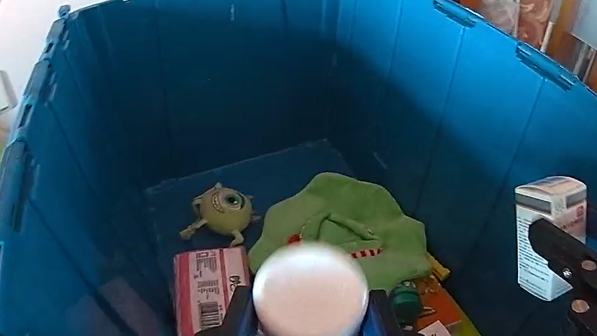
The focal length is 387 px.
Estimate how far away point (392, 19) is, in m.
0.42
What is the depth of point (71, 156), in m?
0.24
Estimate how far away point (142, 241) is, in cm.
40.0
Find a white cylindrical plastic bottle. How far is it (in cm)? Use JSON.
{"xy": [310, 308], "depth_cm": 10.5}
